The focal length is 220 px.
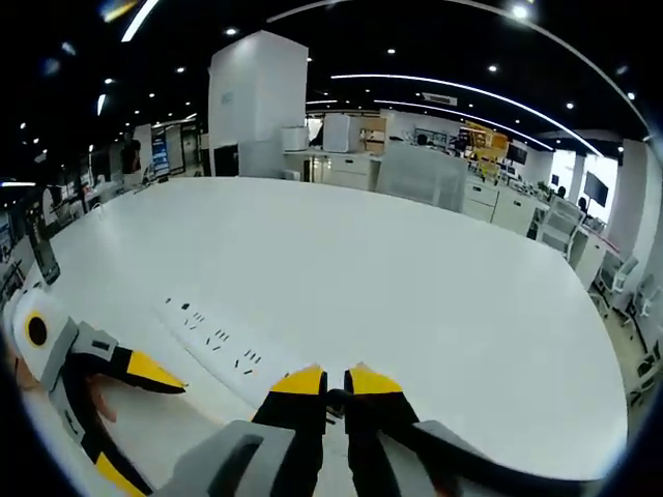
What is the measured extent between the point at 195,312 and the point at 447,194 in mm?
1076

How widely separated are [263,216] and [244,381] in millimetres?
364

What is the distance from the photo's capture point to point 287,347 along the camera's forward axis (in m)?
0.183

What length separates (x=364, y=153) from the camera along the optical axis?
6.423ft

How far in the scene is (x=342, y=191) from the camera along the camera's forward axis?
648mm

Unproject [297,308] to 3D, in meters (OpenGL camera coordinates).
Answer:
(-0.039, -0.048, -0.226)

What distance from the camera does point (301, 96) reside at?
246.2 cm

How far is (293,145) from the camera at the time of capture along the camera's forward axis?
2100 mm

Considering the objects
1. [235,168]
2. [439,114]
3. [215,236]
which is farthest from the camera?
[439,114]

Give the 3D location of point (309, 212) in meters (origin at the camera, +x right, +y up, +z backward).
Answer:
(-0.056, 0.111, -0.471)

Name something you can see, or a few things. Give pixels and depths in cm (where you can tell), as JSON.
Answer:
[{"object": "connector", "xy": [334, 399]}, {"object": "black cable", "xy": [497, 474]}, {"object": "power strip", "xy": [213, 338], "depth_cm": 18.1}]

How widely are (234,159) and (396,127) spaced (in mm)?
4140

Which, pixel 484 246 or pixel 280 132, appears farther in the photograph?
pixel 280 132

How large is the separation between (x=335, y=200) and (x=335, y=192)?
9.1cm

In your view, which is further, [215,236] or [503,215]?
[503,215]

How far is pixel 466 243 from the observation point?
0.384 m

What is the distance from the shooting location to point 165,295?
219 mm

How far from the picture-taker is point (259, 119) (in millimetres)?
2065
